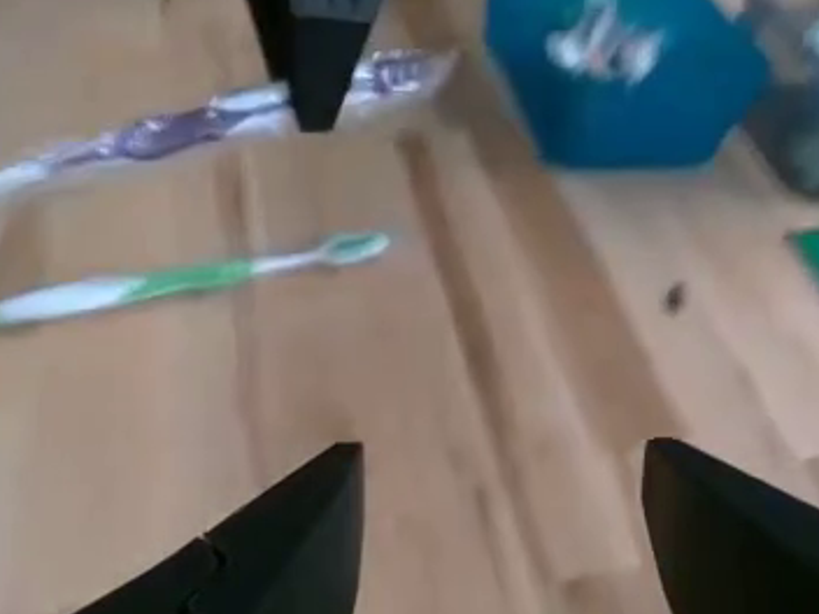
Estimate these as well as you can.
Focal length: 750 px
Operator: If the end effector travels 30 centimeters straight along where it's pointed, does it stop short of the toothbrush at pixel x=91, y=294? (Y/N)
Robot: N
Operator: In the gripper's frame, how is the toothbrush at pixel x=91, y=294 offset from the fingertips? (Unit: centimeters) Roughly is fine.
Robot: Left by 17 centimeters / down by 5 centimeters / forward by 23 centimeters
